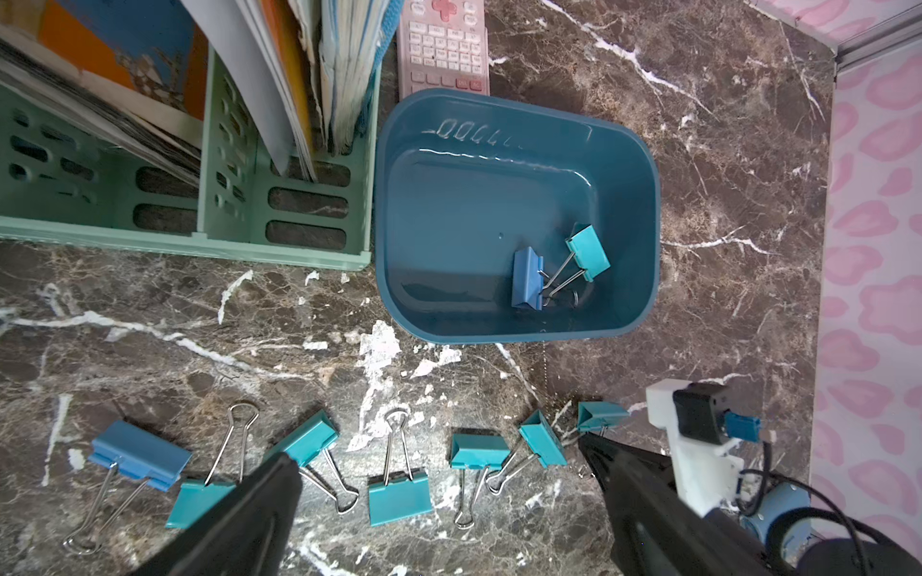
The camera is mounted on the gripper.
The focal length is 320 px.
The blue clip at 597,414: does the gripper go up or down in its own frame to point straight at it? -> down
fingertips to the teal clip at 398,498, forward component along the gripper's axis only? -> 0.103 m
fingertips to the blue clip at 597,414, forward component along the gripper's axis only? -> 0.176 m
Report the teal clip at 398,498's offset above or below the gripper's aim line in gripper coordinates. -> down 0.180 m
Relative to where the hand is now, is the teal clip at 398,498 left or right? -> left
